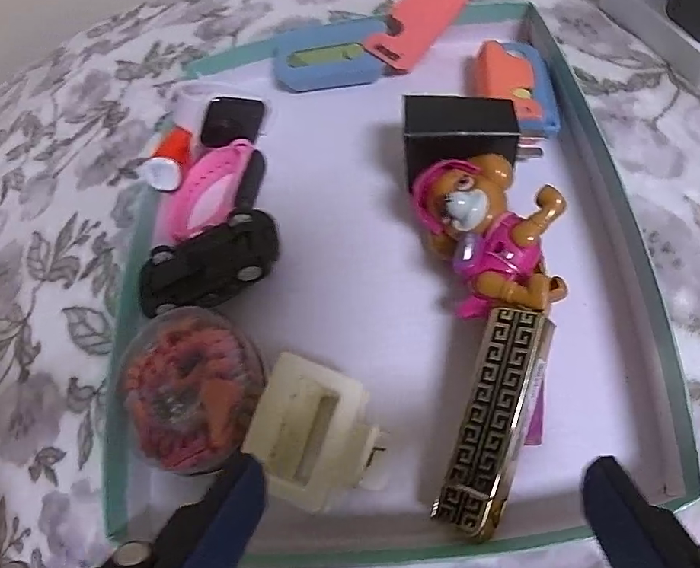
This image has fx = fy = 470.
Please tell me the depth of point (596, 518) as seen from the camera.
About 8.4 centimeters.
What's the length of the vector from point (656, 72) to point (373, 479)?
About 29.8 centimeters.
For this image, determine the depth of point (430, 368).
About 18.6 centimeters.
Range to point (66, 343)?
About 24.7 centimeters.
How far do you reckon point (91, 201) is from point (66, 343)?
About 10.8 centimeters.
